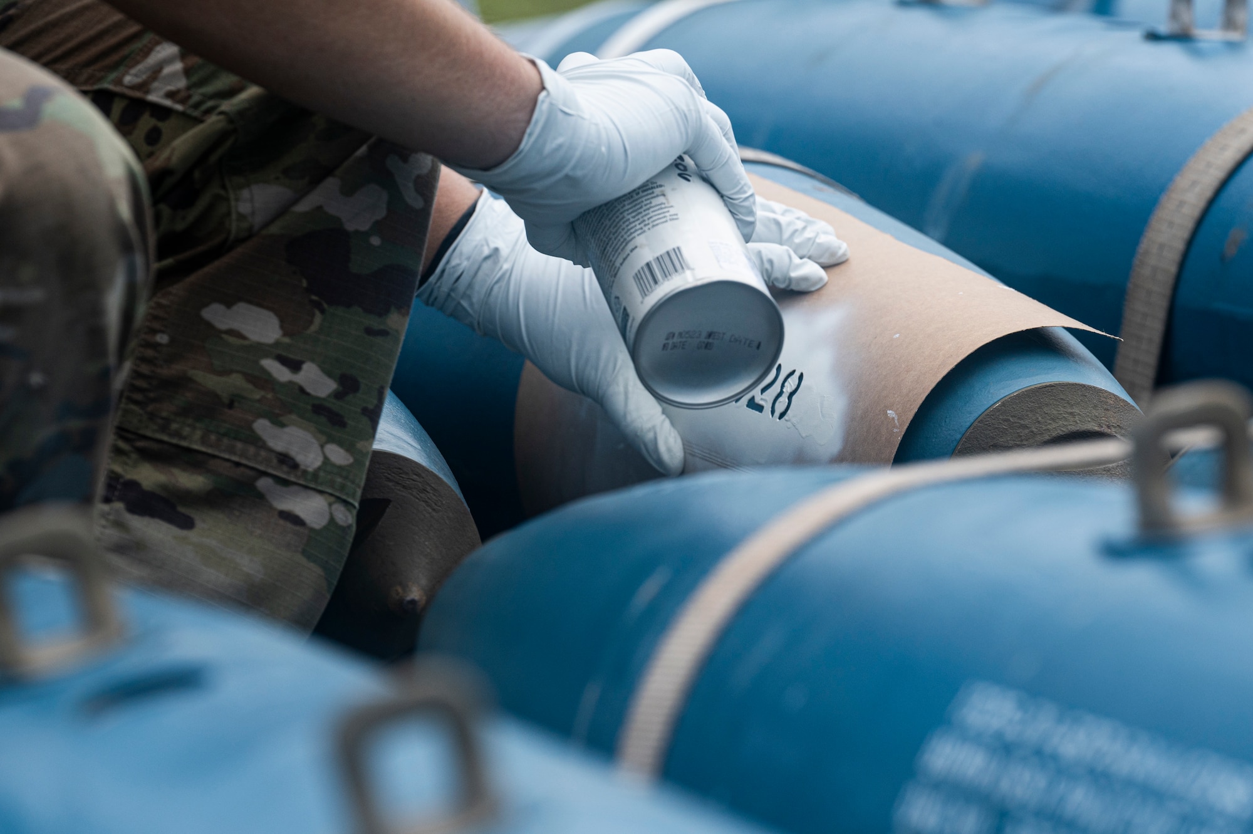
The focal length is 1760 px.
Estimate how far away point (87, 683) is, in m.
0.526
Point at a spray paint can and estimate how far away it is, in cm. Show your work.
Pixel: (684, 289)
Opposite edges: (636, 189), (734, 397)
Span in the image = √((734 − 636)² + (397 − 189)²) = 230 px
Actual span ≈ 10.6 cm
Depth = focal length × actual span ÷ span in the image = 1760 × 10.6 ÷ 230 = 81.1 cm
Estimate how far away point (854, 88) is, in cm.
131.0
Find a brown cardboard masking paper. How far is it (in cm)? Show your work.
Pixel: (814, 376)
Opposite edges: (519, 476), (1015, 291)
Span in the image = √((1015 − 519)² + (476 − 291)²) = 529 px
Actual span ≈ 27.9 cm
Depth = focal length × actual span ÷ span in the image = 1760 × 27.9 ÷ 529 = 92.8 cm
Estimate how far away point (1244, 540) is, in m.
0.576
